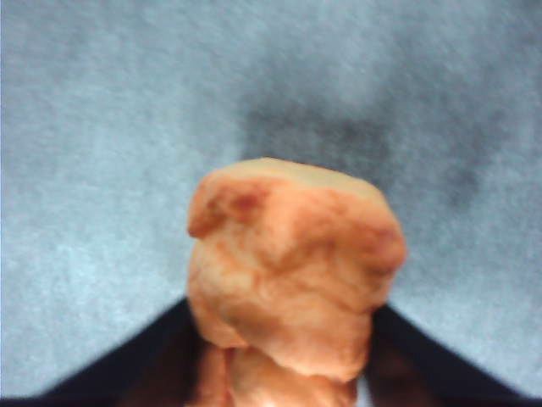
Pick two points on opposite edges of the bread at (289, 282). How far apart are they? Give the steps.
True size ≈ 4.7 cm
Endpoints: (188, 281), (389, 284)
Apparent size = sqrt((389 - 188)^2 + (284 - 281)^2) = 201 px
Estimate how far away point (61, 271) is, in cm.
15.4
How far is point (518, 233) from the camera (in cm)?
11.2
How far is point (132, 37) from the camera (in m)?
0.12
